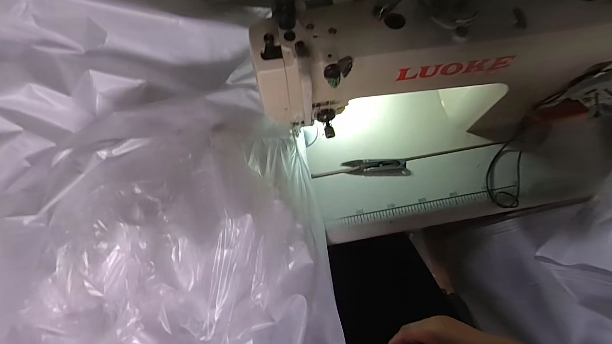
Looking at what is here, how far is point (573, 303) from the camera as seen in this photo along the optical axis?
58.1cm

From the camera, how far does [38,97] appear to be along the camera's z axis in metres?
0.40

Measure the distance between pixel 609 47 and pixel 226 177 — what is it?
1.643 feet

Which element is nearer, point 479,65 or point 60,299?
point 479,65

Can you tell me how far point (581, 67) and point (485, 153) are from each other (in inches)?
6.23

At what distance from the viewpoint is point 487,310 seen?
0.76m

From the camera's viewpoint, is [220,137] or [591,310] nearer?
[220,137]

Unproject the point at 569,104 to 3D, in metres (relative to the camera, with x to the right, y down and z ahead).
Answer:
(0.391, -0.100, 0.431)

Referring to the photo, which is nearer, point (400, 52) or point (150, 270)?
point (400, 52)

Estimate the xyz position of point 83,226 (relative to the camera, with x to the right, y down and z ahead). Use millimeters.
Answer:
(-246, 60, 313)

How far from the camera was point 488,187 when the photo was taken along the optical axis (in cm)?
47.7

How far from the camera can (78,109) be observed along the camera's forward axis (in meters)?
0.43

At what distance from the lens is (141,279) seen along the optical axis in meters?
0.33

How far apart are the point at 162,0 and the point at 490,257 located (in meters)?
0.91

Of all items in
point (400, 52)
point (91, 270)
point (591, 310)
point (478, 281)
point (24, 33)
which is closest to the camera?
point (400, 52)

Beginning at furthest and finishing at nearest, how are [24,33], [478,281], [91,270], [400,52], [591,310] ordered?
[478,281]
[591,310]
[24,33]
[91,270]
[400,52]

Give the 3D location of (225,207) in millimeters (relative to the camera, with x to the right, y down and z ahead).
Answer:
(-99, 44, 353)

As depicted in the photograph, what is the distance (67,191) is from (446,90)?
590mm

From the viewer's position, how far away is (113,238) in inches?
12.90

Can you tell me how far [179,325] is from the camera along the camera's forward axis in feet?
1.23

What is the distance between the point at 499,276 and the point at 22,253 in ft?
3.03

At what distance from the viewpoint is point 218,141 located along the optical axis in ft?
1.27

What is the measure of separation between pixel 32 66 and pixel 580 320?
105.8cm
